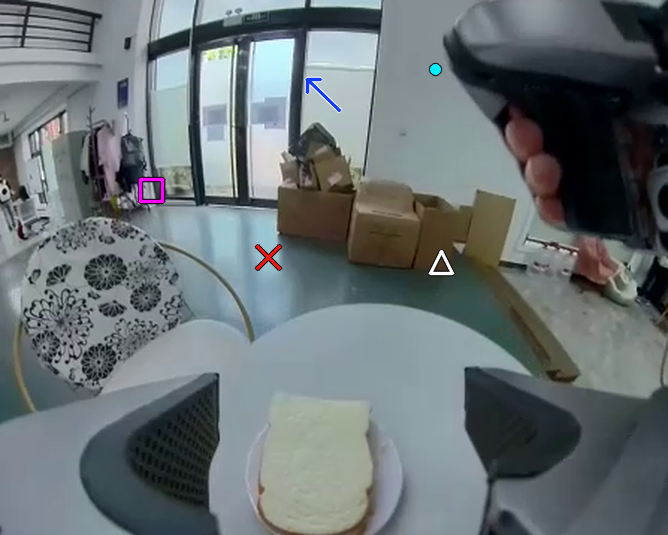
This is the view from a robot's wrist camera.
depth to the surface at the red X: 6.7 ft
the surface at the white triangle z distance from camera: 6.2 ft
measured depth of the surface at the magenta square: 10.2 ft
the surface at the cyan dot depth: 6.2 ft
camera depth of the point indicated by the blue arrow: 7.7 ft
